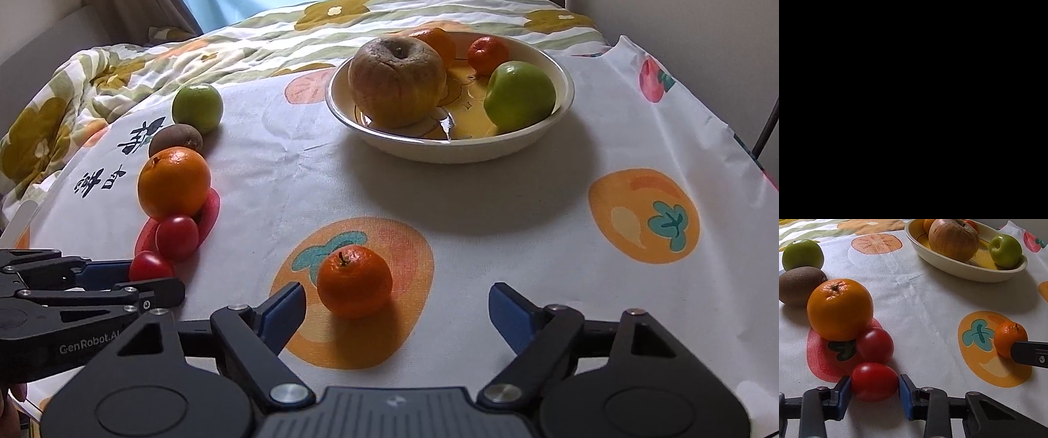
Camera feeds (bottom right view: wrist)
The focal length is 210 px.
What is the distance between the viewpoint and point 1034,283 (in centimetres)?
31.3

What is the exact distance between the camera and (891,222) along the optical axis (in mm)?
847

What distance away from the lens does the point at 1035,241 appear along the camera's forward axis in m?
0.388

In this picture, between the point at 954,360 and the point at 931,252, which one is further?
the point at 931,252

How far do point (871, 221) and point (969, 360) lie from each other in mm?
851

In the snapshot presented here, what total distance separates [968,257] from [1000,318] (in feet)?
0.298

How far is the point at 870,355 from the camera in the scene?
164 mm

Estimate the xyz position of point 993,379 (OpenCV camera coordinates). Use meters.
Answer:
(0.076, 0.046, 0.184)

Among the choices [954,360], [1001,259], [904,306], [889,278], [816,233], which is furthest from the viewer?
[816,233]

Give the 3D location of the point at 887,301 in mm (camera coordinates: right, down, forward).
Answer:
(-28, -30, 235)

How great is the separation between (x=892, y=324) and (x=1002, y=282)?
0.187 meters

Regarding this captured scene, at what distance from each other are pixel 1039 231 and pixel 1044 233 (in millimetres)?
25

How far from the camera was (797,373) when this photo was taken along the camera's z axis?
0.532 feet

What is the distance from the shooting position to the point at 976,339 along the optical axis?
0.214 metres

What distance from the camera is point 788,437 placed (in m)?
0.120

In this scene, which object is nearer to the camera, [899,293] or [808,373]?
[808,373]

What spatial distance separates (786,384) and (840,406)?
88 millimetres

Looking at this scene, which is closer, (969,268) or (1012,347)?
(1012,347)

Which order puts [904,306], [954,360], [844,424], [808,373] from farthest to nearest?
[904,306] > [954,360] > [808,373] > [844,424]

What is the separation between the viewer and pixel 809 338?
0.188 meters

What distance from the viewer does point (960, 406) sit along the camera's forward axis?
0.098 meters

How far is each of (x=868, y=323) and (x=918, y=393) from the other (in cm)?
9.2

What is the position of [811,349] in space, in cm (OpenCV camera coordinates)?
(-9.5, 2.0, 18.0)
